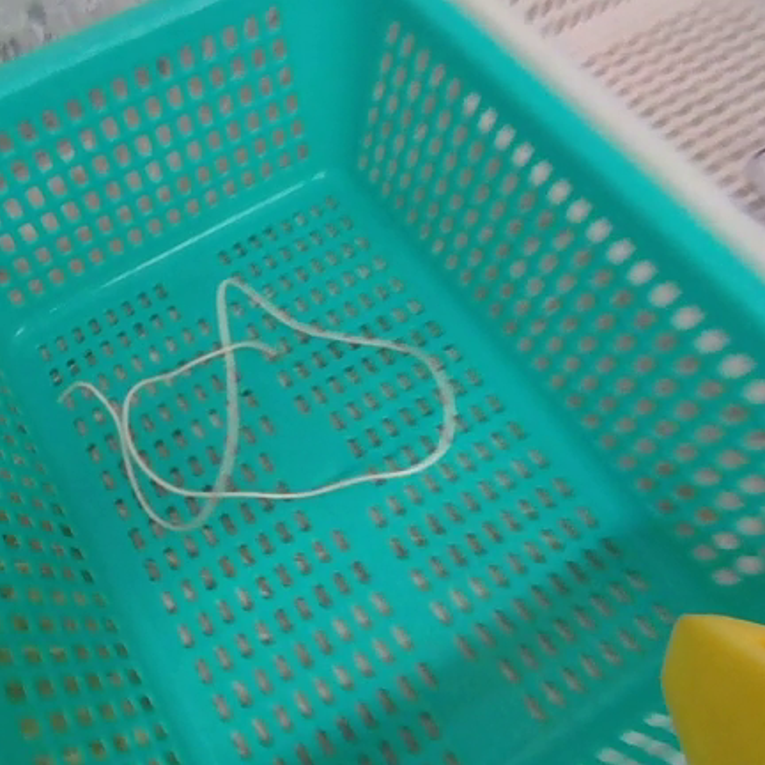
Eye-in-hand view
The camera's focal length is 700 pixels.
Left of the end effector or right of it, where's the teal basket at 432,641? Right
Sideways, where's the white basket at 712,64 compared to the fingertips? Right by 8.7 in
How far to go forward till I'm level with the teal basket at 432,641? ~5.1 in
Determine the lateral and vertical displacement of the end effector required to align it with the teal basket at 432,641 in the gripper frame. Right by 1.8 in, then down by 5.1 in
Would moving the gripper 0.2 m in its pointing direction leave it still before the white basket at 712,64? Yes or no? Yes
